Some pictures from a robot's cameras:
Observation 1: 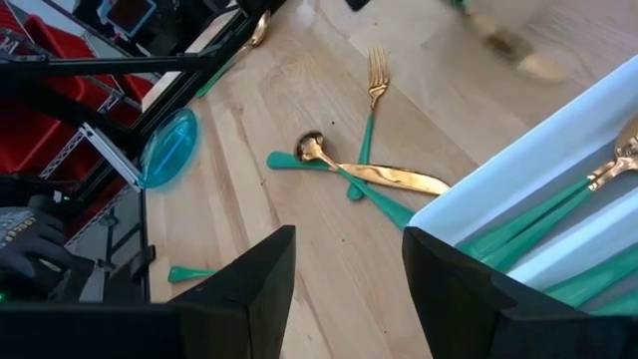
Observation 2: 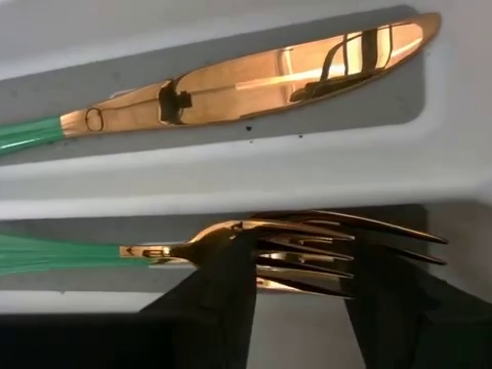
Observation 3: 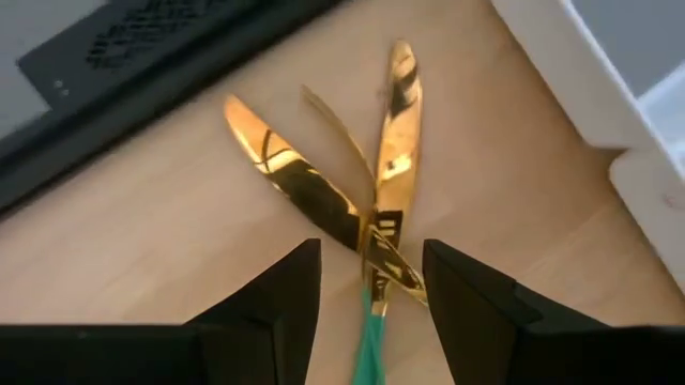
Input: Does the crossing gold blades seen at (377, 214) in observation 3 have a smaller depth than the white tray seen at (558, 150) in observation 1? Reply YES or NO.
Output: YES
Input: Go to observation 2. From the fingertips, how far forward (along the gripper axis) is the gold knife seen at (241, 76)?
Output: 7 mm
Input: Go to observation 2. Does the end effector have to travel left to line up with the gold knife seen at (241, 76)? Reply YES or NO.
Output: YES
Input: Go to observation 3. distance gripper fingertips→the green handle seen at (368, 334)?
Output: 72 mm
